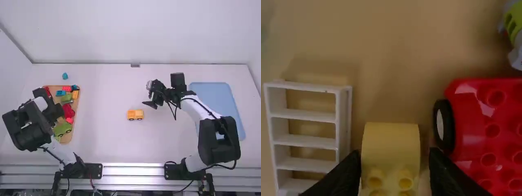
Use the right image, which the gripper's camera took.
to reach the rounded yellow block near 390,141 the gripper should move how much each direction in its frame
Report lengths in centimeters. Tell me briefly.
Move 0.3 cm to the left, 1.7 cm up and 0.5 cm back.
